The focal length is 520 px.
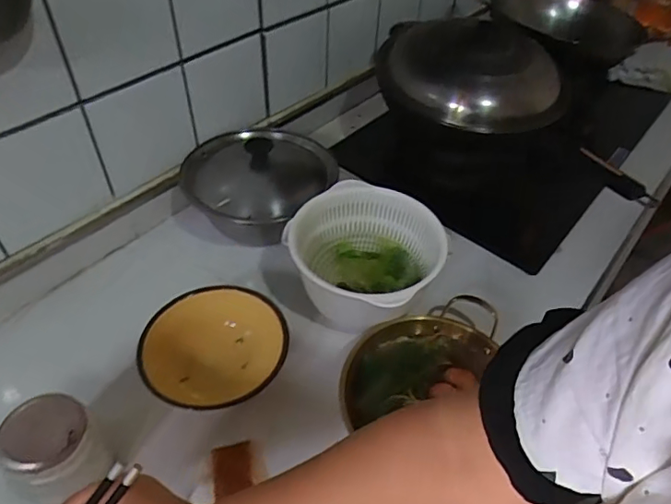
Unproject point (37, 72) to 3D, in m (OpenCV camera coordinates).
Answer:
(-0.331, -0.200, 0.599)

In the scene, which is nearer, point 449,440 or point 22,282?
point 449,440

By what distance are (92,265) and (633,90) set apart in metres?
2.40

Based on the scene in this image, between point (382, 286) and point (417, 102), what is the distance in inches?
19.08

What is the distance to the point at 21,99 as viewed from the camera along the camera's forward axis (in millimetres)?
606

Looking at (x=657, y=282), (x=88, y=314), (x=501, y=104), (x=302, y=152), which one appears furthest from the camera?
(x=501, y=104)

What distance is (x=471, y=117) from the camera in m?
1.02

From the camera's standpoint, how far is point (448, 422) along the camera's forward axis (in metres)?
0.36

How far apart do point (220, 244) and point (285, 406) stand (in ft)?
1.10

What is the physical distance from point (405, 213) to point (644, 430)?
1.896 ft

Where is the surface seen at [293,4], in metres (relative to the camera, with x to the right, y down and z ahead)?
(-0.084, -0.501, 1.060)

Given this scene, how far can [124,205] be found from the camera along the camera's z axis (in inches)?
31.77

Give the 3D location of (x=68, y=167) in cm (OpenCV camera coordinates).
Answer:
(-35.2, -11.2, 71.0)

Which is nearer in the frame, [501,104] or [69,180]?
[69,180]

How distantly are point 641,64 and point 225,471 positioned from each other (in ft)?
7.96

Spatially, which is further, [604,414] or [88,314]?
[88,314]

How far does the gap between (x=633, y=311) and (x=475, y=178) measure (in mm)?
915

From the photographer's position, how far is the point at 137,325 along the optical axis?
839mm

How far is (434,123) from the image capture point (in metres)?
0.96

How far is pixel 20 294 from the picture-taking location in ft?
2.41

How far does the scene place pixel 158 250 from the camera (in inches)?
32.82

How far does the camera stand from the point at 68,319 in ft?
2.55

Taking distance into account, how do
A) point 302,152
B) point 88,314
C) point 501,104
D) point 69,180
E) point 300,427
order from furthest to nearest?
point 501,104 > point 302,152 > point 88,314 > point 69,180 > point 300,427
